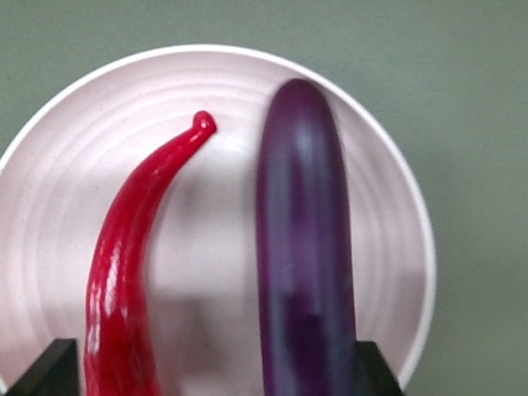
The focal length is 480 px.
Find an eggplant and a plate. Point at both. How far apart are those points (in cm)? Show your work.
Eggplant: at (305, 254), depth ~ 17.2 cm
Plate: at (58, 178), depth ~ 21.3 cm
Offset across the image ~ 10.8 cm
Depth offset = 21.3 - 17.2 = 4.1 cm
Distance = sqrt(offset across the image**2 + depth offset**2) = sqrt(10.8**2 + 4.1**2) = 11.6 cm
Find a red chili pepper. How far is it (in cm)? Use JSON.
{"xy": [123, 394], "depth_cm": 19.4}
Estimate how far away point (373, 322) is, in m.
0.220
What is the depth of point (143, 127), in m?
0.217
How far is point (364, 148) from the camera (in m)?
0.210
